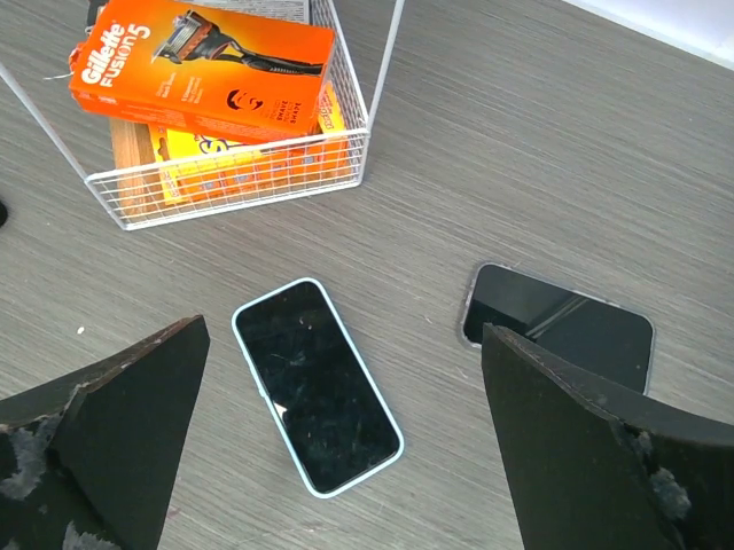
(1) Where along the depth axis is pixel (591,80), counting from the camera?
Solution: 493 millimeters
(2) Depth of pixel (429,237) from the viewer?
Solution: 419 millimeters
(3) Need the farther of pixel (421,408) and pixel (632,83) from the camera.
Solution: pixel (632,83)
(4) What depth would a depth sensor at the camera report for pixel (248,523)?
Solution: 335 millimeters
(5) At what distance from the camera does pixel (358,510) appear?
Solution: 345 millimeters
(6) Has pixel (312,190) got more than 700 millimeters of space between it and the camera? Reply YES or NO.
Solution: NO
